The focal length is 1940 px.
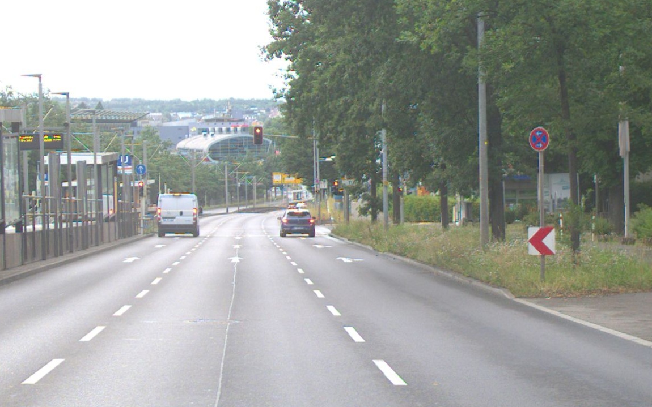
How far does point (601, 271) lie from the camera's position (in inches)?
1387

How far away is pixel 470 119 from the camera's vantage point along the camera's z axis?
47.8 metres

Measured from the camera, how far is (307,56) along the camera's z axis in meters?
78.6

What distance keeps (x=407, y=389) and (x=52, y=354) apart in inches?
205

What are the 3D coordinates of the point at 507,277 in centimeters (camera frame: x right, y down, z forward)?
(356, 144, 3814)

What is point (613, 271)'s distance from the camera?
35276 mm

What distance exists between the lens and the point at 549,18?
37904mm

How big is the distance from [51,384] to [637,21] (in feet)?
68.3

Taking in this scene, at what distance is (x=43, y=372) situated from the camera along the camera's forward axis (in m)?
18.5

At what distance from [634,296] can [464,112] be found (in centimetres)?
1419

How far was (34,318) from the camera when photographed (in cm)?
2741

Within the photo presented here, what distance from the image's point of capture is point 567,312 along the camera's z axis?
2934 cm

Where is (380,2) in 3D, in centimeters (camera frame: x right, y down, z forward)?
(126, -466, 4550)

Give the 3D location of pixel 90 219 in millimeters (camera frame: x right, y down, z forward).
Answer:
(-7502, 510, 61703)

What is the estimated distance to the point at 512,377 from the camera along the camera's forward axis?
723 inches
